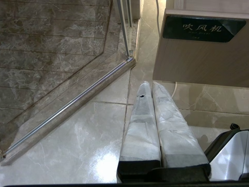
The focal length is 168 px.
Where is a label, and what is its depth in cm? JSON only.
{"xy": [201, 28], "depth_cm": 22.0}
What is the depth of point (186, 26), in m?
0.22
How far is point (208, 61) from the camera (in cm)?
30.9
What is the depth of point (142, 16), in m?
0.74
